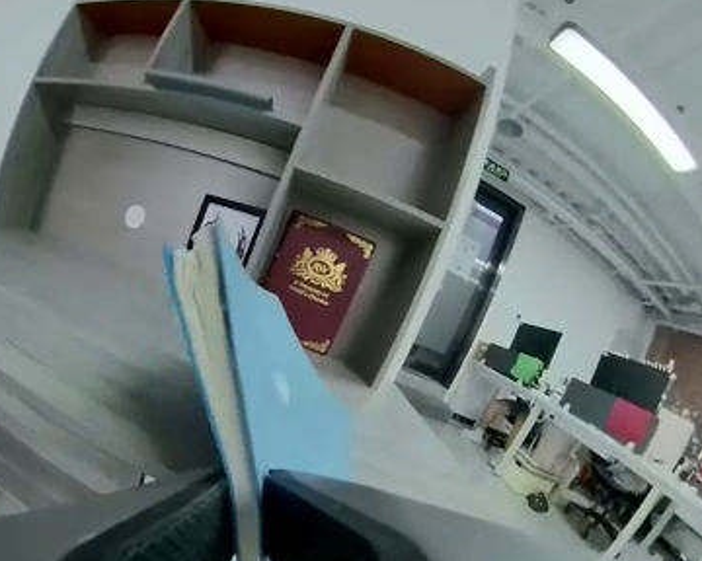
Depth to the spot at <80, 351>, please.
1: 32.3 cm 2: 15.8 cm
2: 15.8 cm
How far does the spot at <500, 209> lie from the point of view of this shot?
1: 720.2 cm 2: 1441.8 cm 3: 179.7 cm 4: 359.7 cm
4: 359.7 cm
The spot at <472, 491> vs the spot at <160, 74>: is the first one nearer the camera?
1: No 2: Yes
2: Yes
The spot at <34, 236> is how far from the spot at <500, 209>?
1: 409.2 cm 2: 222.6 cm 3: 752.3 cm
1: 409.2 cm
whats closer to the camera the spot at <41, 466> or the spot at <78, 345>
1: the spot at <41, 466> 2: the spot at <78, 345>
2: the spot at <78, 345>
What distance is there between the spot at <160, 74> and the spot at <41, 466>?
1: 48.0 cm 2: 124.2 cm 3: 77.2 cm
3: 77.2 cm
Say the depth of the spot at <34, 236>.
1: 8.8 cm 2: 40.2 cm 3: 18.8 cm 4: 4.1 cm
2: 40.2 cm
